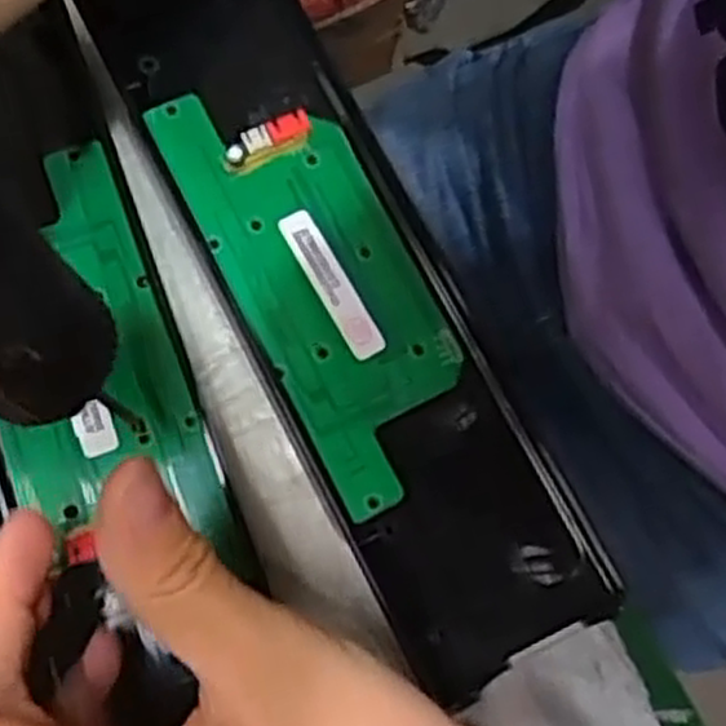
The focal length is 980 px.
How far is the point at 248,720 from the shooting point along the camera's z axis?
0.19 m

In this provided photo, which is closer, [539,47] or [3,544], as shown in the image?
[3,544]

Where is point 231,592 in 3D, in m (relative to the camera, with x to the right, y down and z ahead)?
(-0.027, 0.047, 0.202)

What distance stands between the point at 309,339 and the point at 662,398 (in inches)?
8.53

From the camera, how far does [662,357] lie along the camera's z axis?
1.405 feet

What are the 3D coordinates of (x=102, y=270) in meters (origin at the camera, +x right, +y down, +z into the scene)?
(-0.077, -0.027, 0.286)

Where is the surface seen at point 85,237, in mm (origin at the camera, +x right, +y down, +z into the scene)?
(-83, -38, 288)

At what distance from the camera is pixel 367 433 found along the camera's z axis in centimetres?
28.2

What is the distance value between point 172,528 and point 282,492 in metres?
0.09

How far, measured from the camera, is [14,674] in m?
0.21

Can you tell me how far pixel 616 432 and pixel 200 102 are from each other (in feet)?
0.87

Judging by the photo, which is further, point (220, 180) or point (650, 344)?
point (650, 344)

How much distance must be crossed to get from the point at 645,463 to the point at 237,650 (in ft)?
1.02

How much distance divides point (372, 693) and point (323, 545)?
3.23 inches

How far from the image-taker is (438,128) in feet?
1.68

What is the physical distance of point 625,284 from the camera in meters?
0.43

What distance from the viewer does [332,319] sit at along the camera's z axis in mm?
289

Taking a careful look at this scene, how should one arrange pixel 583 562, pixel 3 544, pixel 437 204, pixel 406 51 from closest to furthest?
pixel 3 544 < pixel 583 562 < pixel 437 204 < pixel 406 51

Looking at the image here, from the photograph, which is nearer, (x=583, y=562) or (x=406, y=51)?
(x=583, y=562)

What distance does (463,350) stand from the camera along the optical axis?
293 millimetres

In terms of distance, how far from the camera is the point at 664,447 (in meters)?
0.46

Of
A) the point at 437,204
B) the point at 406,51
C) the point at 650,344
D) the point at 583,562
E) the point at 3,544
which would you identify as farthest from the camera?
the point at 406,51

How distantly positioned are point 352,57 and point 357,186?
79.3 cm
